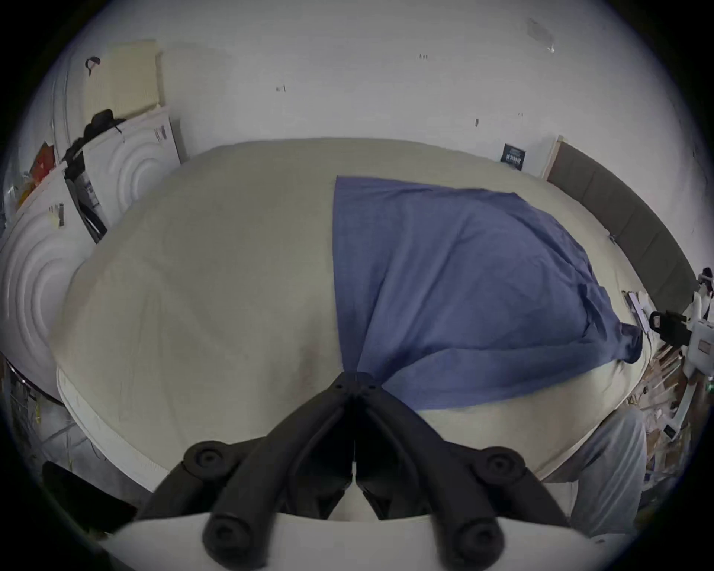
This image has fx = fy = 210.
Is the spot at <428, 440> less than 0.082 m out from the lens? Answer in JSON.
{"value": true}
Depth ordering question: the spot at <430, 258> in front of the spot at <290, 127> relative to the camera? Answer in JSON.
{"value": true}
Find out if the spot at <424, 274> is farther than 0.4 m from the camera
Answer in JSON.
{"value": false}
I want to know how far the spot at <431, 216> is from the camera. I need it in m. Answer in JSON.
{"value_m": 0.338}
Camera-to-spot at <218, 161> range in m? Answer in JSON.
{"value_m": 0.599}
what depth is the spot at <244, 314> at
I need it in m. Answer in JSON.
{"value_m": 0.213}
